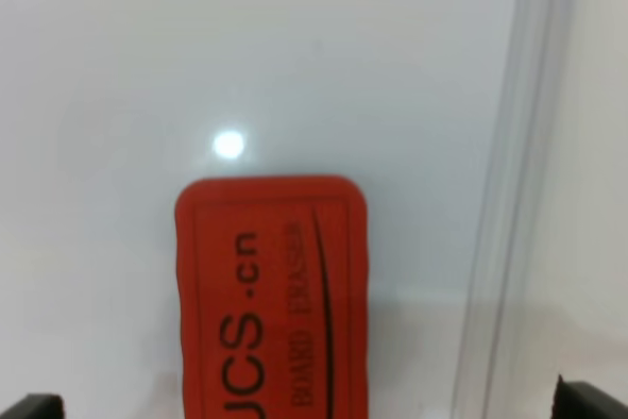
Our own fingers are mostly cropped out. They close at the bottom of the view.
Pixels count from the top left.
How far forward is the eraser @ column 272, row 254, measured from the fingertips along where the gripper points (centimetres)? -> ~8.9 centimeters
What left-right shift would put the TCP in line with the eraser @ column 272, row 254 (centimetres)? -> Left by 0.6 centimeters
